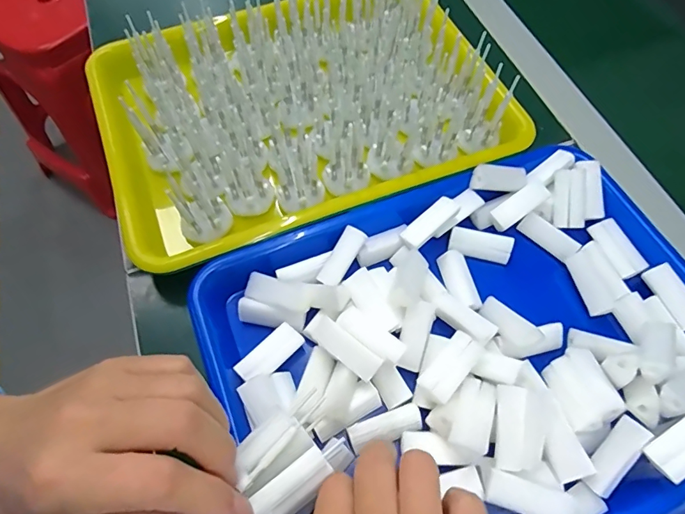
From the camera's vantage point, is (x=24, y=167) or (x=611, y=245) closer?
(x=611, y=245)

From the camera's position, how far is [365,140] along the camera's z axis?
39.0 centimetres

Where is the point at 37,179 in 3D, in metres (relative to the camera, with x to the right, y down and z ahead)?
(-0.775, -0.196, 1.159)

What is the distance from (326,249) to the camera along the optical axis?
0.33m

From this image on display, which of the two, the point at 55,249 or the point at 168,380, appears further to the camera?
the point at 55,249

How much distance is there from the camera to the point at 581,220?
35.3 centimetres

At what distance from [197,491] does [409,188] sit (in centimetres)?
24.7

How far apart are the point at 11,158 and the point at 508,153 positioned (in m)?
1.24

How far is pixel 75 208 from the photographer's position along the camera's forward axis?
120.4 centimetres

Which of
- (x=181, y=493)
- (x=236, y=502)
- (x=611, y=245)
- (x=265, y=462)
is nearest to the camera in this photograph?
(x=181, y=493)

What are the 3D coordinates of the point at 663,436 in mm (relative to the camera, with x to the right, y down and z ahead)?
(176, 99, 251)

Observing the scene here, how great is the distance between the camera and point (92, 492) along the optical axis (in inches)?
6.99

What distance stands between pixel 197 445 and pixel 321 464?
65 millimetres

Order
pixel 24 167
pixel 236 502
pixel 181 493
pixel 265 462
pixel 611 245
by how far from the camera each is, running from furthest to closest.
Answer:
pixel 24 167, pixel 611 245, pixel 265 462, pixel 236 502, pixel 181 493

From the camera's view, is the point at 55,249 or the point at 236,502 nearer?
the point at 236,502

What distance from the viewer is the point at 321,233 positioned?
13.24 inches

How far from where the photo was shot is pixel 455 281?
335 mm

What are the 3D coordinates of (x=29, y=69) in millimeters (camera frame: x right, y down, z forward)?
(-593, -355, 865)

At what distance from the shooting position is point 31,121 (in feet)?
3.75

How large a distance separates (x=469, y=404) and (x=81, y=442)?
0.652ft

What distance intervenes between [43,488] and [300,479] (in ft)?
0.36

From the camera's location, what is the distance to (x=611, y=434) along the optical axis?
268mm
